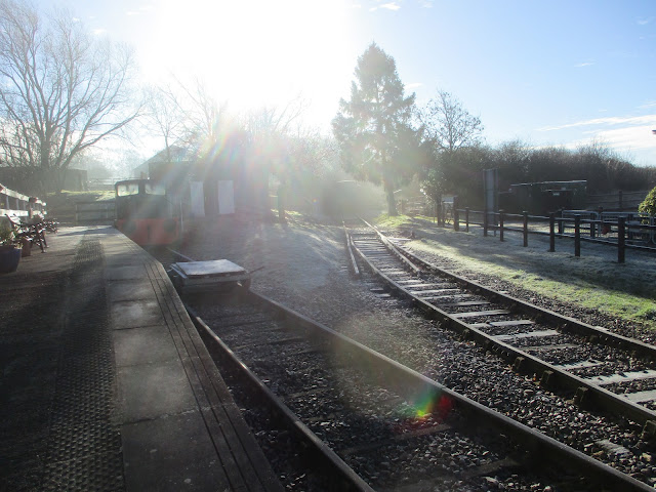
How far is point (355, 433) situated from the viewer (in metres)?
4.00

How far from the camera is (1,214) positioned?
39.0 feet

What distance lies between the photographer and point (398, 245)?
17672 mm

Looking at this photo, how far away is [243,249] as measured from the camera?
695 inches

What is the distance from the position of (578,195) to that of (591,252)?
58.8 feet

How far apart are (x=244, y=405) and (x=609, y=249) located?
1334 centimetres

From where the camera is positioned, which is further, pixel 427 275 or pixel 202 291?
pixel 427 275

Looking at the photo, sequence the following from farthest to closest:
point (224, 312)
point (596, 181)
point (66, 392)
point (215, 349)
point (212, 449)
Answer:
1. point (596, 181)
2. point (224, 312)
3. point (215, 349)
4. point (66, 392)
5. point (212, 449)

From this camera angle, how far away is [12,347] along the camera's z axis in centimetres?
484

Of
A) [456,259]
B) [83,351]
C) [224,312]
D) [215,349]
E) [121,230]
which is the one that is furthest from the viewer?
[121,230]

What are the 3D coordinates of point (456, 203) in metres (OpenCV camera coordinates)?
(5.80, -1.92, 21.83)

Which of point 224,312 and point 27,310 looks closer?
point 27,310

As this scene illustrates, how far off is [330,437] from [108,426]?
1.69 m

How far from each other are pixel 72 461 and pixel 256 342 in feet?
12.2

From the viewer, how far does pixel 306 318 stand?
723 centimetres

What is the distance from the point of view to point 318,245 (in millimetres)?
18672

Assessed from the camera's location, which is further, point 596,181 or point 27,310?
point 596,181

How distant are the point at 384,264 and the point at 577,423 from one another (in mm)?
9402

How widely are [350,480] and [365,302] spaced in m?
6.08

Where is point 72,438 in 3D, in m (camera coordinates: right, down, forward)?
(-1.66, 1.25, 3.14)

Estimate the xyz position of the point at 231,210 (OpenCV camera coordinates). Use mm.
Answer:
(-6163, -2250, 30828)

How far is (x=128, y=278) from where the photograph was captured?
8570mm

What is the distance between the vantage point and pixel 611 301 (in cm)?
816
